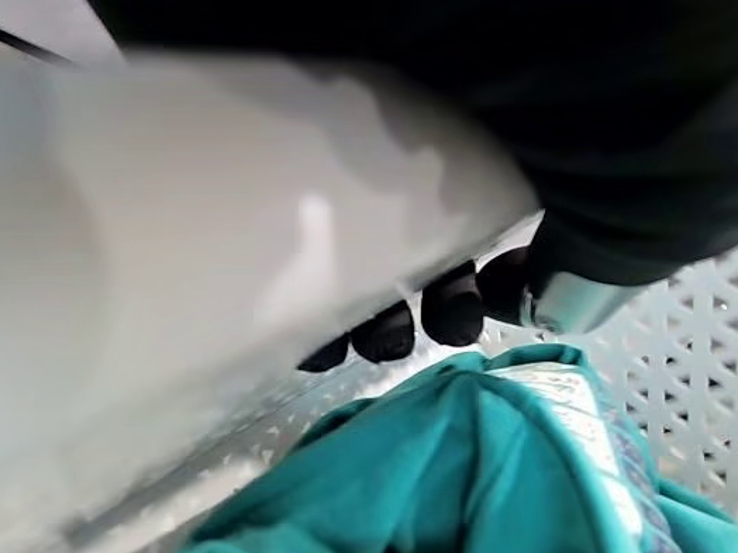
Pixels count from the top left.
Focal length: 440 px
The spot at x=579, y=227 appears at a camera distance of 7.7 cm.
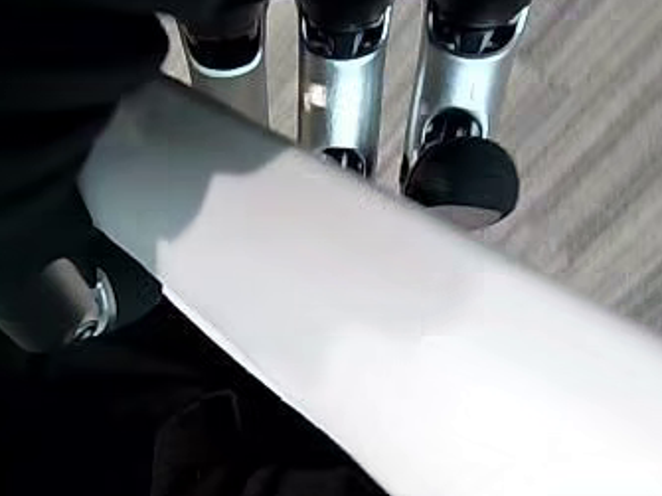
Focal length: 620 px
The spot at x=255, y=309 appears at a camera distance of 8.0 cm.
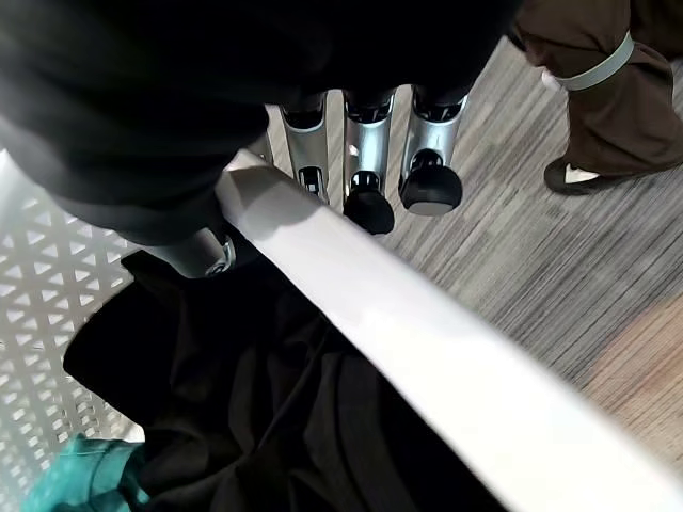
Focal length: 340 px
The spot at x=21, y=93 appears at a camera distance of 4.2 cm.
